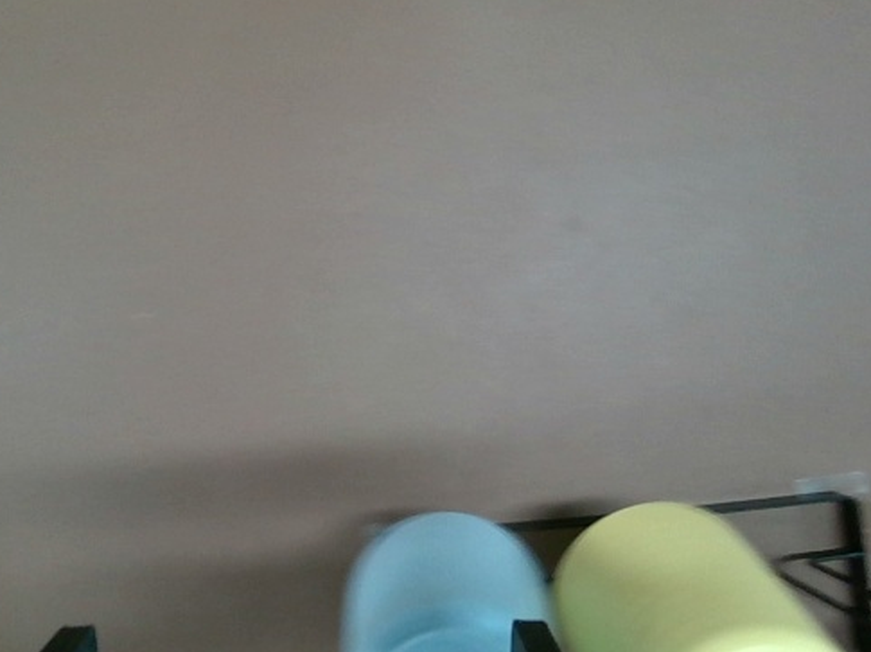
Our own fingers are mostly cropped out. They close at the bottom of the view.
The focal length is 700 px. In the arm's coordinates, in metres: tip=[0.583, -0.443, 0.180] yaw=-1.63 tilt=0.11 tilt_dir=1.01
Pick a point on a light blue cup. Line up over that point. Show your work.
Light blue cup: at (440, 588)
Where the gripper would land: (366, 483)
Offset right in the picture ≈ 0.032 m
Offset up in the picture ≈ -0.001 m
Picture right, in the arm's axes = (cos(yaw), sin(yaw)) = (cos(-1.63), sin(-1.63)) = (-0.059, -0.998)
Picture up, in the arm's axes = (-sin(yaw), cos(yaw)) = (0.998, -0.059)
Move = offset right * picture right + offset up * picture up = 0.032 * (-0.059, -0.998) + (-0.001) * (0.998, -0.059) = (-0.003, -0.032) m
Goal = tip + move = (0.583, -0.443) + (-0.003, -0.032) = (0.580, -0.475) m
Length of the move = sqrt((-0.003)^2 + (-0.032)^2) = 0.032 m
Lined up to begin with (within 0.02 m)? 0.032 >= 0.02, so no
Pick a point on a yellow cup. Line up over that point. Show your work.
Yellow cup: at (679, 624)
Where the gripper would land: (366, 483)
Offset right in the picture ≈ 0.099 m
Offset up in the picture ≈ -0.011 m
Picture right, in the arm's axes = (cos(yaw), sin(yaw)) = (cos(-1.63), sin(-1.63)) = (-0.059, -0.998)
Picture up, in the arm's axes = (-sin(yaw), cos(yaw)) = (0.998, -0.059)
Move = offset right * picture right + offset up * picture up = 0.099 * (-0.059, -0.998) + (-0.011) * (0.998, -0.059) = (-0.017, -0.098) m
Goal = tip + move = (0.583, -0.443) + (-0.017, -0.098) = (0.566, -0.541) m
Length of the move = sqrt((-0.017)^2 + (-0.098)^2) = 0.099 m
Lined up to begin with (within 0.02 m)? 0.099 >= 0.02, so no
